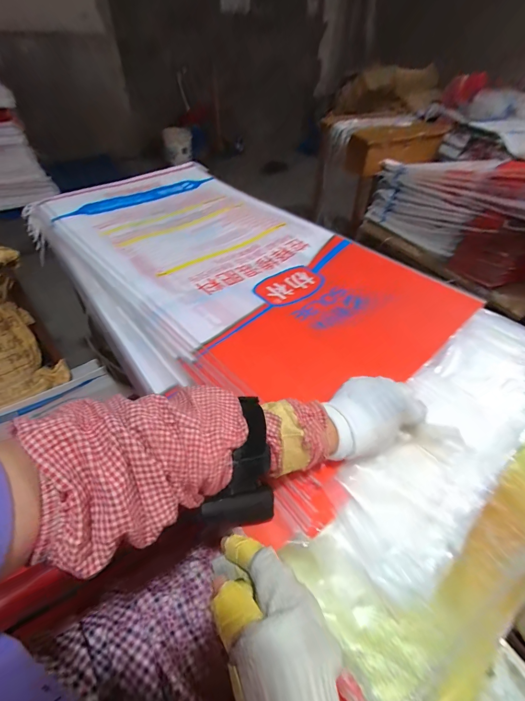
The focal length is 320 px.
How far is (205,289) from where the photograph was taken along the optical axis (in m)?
0.56

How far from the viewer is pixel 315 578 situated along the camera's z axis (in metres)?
0.29

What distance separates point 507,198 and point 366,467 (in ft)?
5.08

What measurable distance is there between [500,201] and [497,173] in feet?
0.36

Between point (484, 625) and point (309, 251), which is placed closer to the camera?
point (484, 625)

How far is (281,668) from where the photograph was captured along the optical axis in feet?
0.60

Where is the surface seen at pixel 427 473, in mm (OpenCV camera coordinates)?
(174, 130, 339)

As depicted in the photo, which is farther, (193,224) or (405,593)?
(193,224)

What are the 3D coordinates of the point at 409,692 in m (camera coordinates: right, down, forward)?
(0.114, 0.265, 0.249)

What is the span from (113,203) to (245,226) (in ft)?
1.09

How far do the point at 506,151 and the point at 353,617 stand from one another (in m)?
2.10

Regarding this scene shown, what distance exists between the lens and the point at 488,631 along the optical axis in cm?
26.7

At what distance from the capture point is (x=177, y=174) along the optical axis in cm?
90.2

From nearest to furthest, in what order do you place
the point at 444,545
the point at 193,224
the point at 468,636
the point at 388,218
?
the point at 468,636
the point at 444,545
the point at 193,224
the point at 388,218

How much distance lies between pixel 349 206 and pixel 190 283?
1.80 meters

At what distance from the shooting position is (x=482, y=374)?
0.44 m

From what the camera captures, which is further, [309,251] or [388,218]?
[388,218]

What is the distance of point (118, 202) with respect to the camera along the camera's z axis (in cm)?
78.1

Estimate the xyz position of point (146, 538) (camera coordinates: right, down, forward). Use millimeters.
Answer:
(-84, 136, 234)

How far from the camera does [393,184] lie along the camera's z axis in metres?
1.79

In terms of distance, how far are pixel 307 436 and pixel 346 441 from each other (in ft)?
0.17

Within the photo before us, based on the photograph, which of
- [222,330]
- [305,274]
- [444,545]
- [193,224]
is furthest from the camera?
[193,224]

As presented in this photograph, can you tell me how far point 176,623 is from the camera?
1.123 feet
